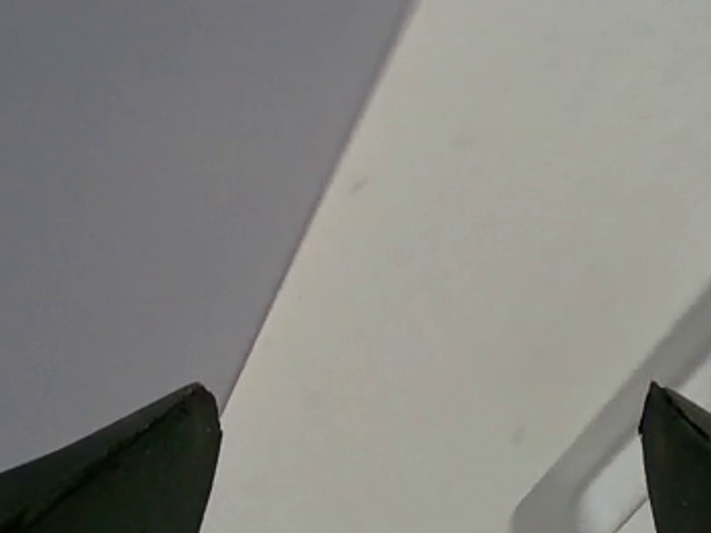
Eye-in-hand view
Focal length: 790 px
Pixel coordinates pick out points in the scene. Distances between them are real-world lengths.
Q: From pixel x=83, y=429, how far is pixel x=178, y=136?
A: Best guess: 0.229 meters.
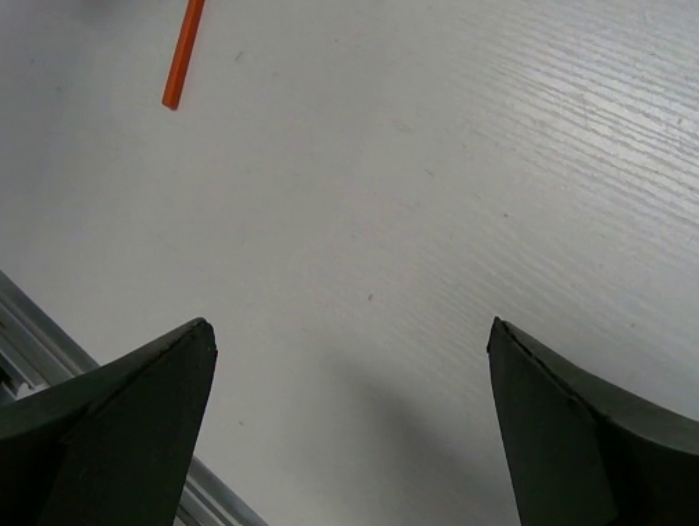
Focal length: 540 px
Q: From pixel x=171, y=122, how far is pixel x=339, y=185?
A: Best guess: 0.115 meters.
